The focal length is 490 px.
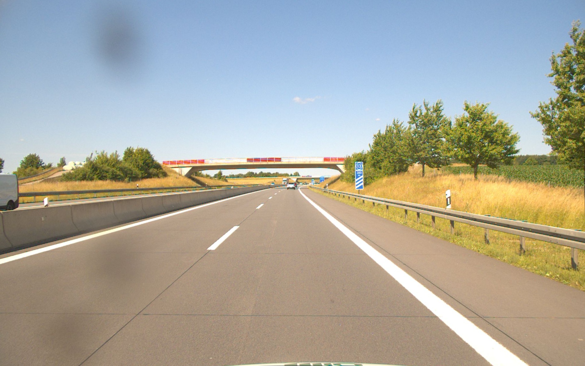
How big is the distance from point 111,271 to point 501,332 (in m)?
6.24

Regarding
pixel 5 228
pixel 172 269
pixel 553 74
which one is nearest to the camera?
pixel 172 269

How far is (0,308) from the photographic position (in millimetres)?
5872

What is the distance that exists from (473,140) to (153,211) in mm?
22238

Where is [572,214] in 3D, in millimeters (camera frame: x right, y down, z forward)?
(9241, 1097, 16521)

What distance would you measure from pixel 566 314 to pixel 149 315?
4.88m

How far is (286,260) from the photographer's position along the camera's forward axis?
9.66m

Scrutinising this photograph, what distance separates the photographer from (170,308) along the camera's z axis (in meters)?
5.92

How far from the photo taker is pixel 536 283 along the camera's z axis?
7.62 metres

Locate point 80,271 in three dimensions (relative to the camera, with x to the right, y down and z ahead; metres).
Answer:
(-3.65, 1.47, 8.28)

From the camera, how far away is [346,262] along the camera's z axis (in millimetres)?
9461

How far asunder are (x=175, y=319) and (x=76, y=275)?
3.31 metres

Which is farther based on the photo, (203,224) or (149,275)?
(203,224)

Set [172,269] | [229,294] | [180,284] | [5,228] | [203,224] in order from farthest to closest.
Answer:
[203,224], [5,228], [172,269], [180,284], [229,294]

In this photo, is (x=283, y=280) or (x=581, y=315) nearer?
(x=581, y=315)

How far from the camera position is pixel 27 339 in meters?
4.82

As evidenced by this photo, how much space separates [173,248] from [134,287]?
4.02 metres

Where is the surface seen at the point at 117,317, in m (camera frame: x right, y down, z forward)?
(-1.99, 1.45, 5.44)

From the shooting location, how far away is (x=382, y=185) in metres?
52.7

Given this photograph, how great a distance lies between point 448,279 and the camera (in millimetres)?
7903

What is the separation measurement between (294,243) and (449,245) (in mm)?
3868

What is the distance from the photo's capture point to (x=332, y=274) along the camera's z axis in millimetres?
8170

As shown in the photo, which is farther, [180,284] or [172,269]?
[172,269]
